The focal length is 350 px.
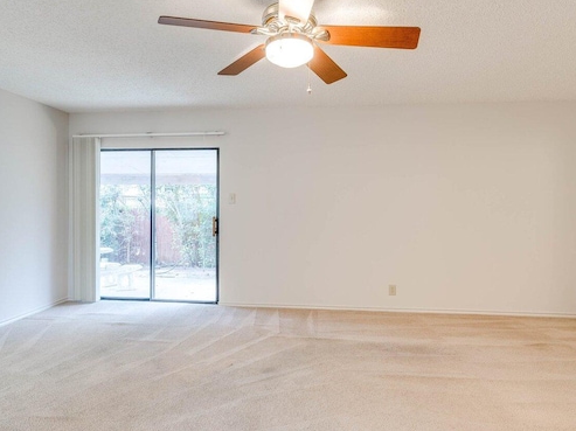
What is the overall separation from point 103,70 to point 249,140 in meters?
1.76

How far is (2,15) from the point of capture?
2.16 metres

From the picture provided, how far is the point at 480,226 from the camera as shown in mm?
4060

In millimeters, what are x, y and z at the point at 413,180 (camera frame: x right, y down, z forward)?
(1494, -421, 4150)

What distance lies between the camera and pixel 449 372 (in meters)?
2.68

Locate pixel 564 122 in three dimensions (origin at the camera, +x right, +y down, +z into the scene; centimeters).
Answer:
(313, -106, 392)

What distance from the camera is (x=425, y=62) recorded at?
285cm

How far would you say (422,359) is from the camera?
291 centimetres

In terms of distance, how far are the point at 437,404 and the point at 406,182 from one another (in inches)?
99.9

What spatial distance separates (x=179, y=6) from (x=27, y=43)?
137 centimetres

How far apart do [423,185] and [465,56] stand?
1681 millimetres

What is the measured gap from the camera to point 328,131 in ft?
13.9

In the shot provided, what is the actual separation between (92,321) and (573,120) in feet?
18.9

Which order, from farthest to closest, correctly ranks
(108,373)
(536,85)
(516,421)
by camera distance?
(536,85)
(108,373)
(516,421)

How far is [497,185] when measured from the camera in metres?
4.03

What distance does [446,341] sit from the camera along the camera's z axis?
3.28m

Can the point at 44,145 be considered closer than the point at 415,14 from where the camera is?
No

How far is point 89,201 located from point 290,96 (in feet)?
9.56

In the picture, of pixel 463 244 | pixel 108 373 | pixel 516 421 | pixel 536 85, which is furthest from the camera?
pixel 463 244

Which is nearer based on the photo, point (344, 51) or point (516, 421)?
point (516, 421)

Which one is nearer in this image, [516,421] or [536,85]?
[516,421]

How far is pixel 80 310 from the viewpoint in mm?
4190

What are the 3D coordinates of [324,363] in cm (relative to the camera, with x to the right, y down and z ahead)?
(29, 119, 280)
